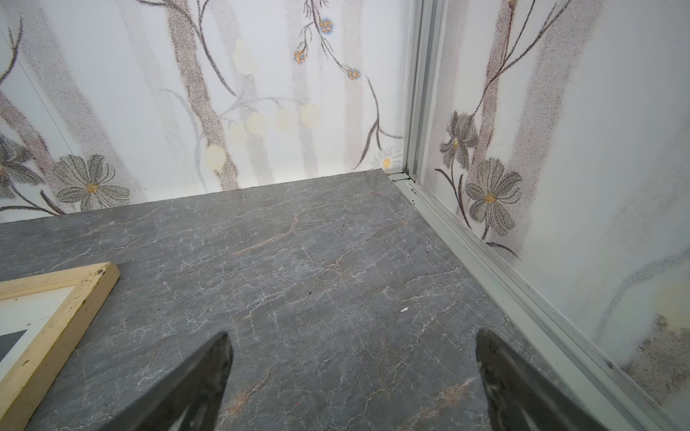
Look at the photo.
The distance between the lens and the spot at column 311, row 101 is 18 inches.
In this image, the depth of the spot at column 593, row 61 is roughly 9 inches.
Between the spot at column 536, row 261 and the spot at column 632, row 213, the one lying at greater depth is the spot at column 536, row 261.
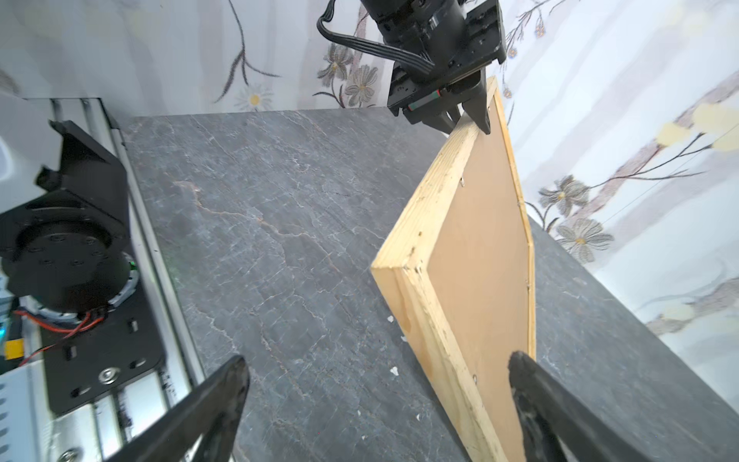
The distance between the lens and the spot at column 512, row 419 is 9 inches.
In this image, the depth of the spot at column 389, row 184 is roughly 21 inches.
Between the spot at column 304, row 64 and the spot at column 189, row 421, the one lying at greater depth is the spot at column 304, row 64.
